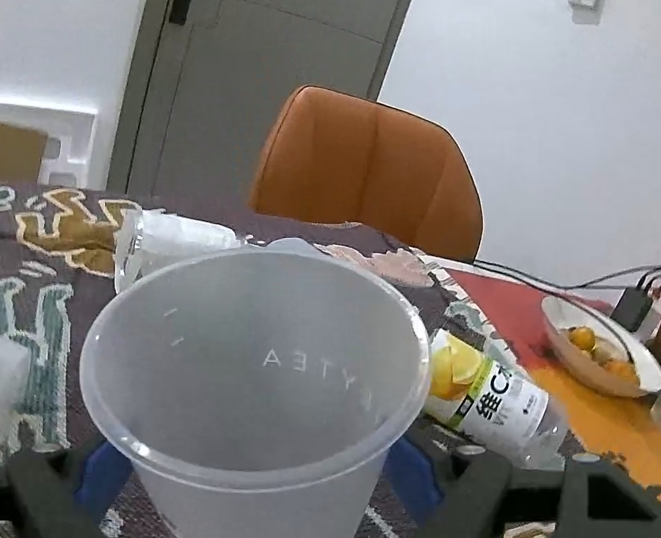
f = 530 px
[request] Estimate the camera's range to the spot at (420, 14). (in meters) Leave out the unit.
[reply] 1.659
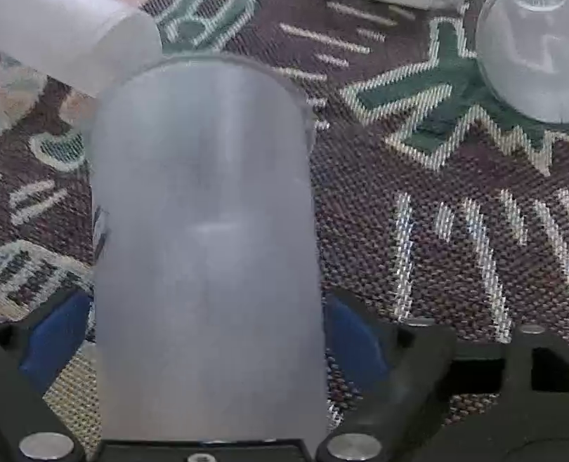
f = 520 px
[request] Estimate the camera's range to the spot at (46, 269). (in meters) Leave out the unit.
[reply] 0.203
